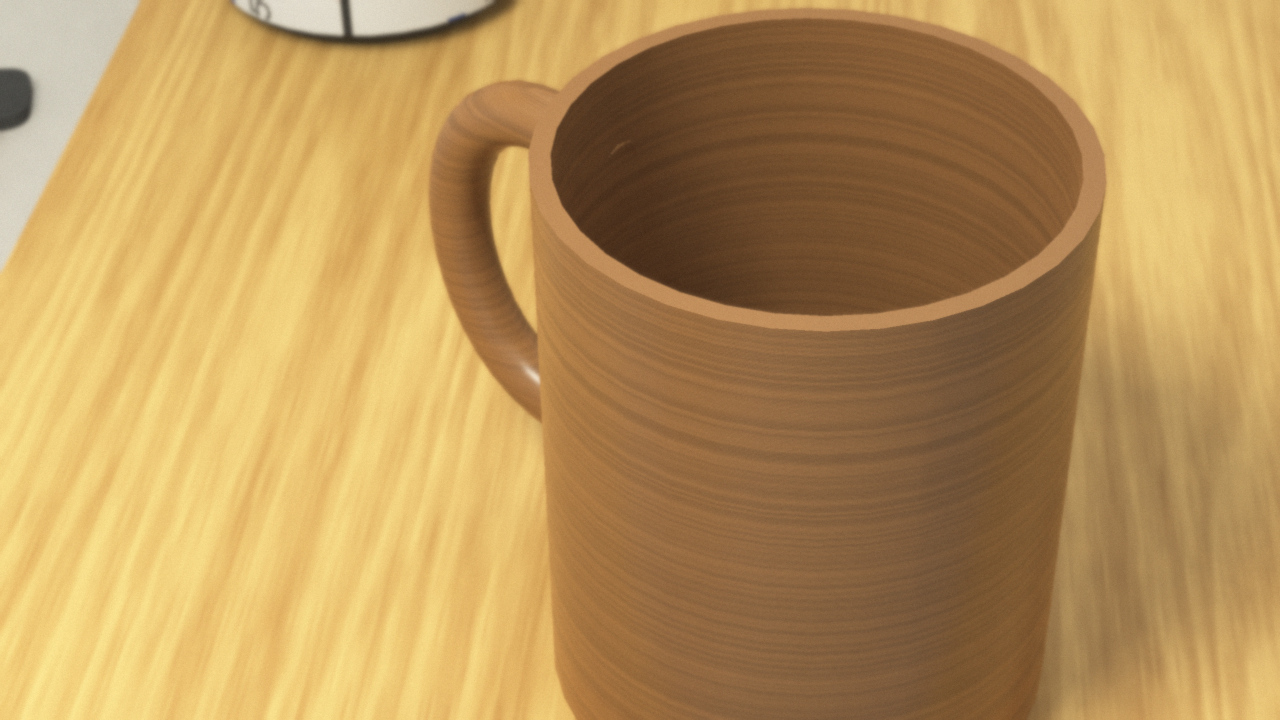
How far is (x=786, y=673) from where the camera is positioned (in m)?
0.319

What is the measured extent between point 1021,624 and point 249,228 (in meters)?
0.190

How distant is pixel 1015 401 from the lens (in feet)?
0.985

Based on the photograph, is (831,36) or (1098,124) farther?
(1098,124)

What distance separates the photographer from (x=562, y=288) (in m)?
0.302

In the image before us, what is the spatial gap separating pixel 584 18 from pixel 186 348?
0.443ft

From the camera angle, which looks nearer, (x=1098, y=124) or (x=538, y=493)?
(x=538, y=493)

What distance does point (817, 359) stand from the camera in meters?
0.285

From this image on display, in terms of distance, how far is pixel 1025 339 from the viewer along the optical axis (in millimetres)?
294

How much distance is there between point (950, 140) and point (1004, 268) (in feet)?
0.067

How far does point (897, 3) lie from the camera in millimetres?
520

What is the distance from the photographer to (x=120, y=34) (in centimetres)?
51.6

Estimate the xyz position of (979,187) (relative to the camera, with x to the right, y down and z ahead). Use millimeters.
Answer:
(49, -25, 343)

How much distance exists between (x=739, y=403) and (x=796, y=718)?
56 millimetres

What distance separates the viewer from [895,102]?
1.129 ft

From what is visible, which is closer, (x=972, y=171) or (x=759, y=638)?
(x=759, y=638)

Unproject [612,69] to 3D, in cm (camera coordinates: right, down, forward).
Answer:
(-0.4, -4.1, 32.9)
